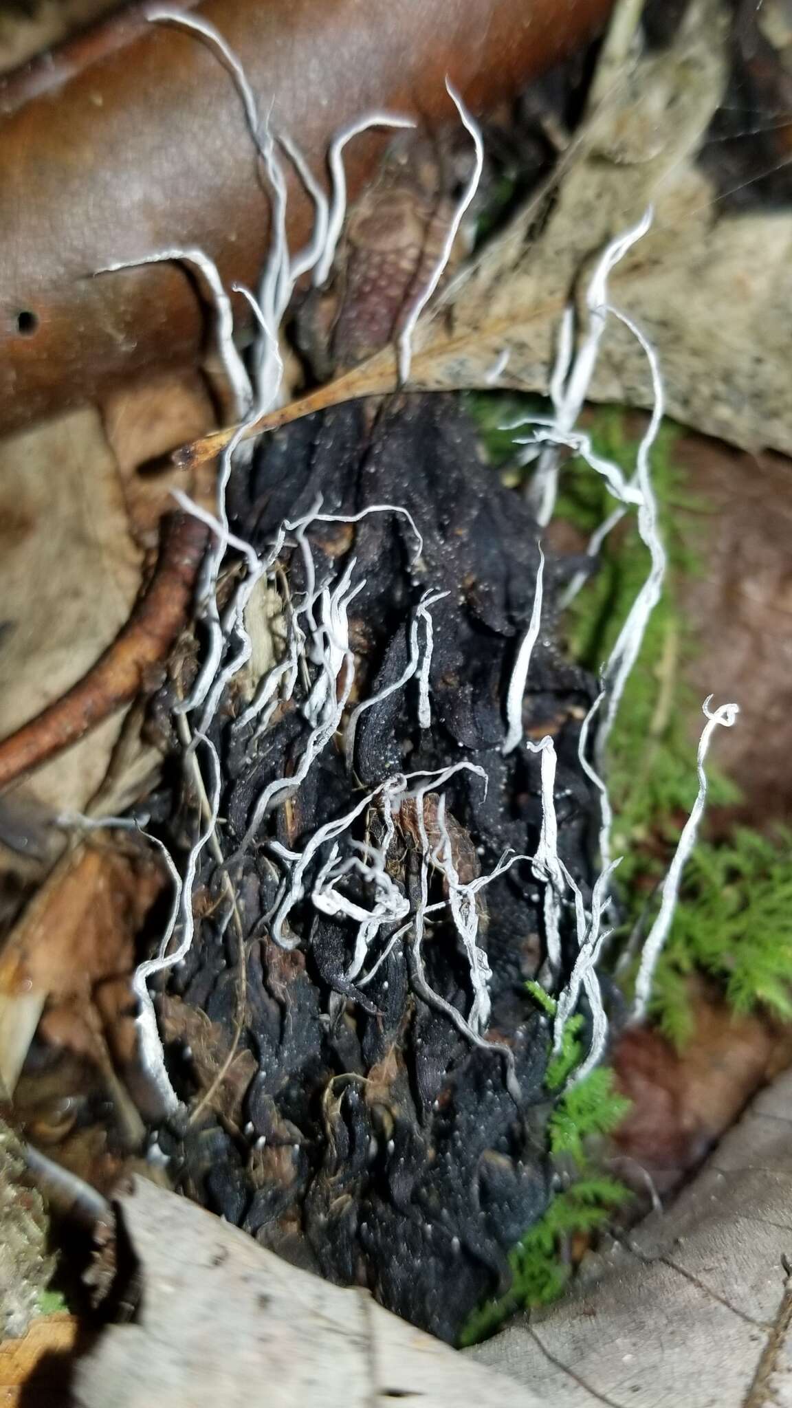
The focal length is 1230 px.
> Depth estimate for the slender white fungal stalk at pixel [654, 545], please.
Approximately 99 millimeters.
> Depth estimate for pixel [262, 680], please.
Approximately 108 millimeters.
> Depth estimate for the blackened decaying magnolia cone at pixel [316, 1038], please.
Approximately 105 millimeters.
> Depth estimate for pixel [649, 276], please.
Approximately 108 millimeters.
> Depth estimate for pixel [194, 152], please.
Approximately 106 millimeters.
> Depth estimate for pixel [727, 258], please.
Approximately 106 millimeters.
